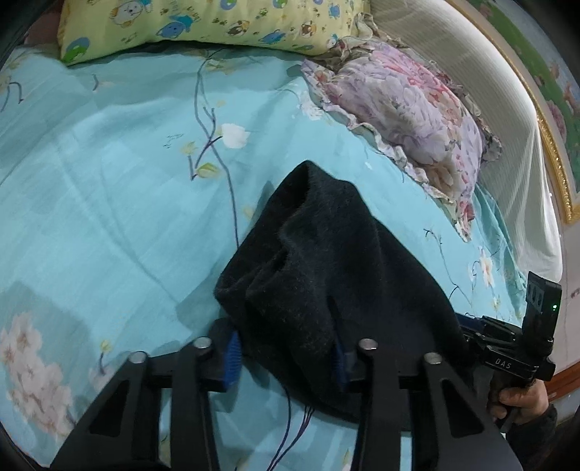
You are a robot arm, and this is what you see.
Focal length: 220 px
How far does the camera sit from the bed at [108, 217]? In millimetres, please. Leave out the unit. -> 92
Tell me the distance from the viewpoint to the flowered pillow at [405, 116]. In millimetres, please. Leave out the unit. -> 278
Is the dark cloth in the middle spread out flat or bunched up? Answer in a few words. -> Bunched up
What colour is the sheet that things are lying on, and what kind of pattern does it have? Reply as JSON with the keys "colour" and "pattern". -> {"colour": "light blue", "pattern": "floral"}
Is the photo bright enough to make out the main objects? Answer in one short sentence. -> Yes, the lighting is bright enough to see the main objects clearly.
What's the depth of pixel [456, 189] in this frame? In millimetres, please. Leave out the unit. -> 330
What distance separates the spot at [326, 275] from the camera? In millimetres, please. Leave out the unit. -> 116
